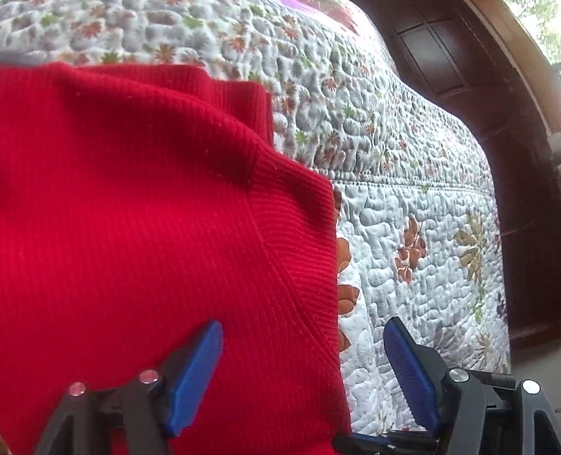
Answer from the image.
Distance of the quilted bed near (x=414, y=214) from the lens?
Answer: 31.6 cm
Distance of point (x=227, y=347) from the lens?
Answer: 12.4 cm
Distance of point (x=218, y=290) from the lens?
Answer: 12.3 cm
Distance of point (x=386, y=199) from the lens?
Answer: 28.8 cm
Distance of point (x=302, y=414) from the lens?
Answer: 14.3 cm
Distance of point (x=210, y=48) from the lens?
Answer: 14.4 cm
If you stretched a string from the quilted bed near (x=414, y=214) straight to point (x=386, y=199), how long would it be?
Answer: 6.0 cm
